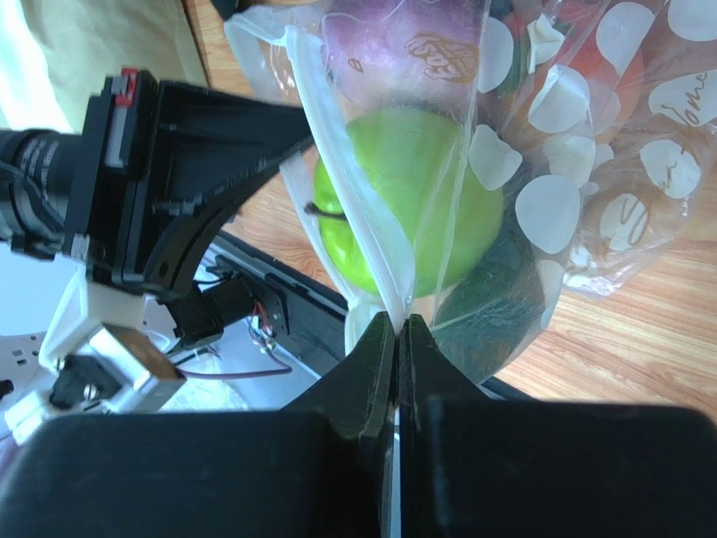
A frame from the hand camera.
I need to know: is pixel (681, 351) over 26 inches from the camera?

no

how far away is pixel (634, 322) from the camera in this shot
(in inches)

11.2

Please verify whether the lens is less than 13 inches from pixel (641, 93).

yes

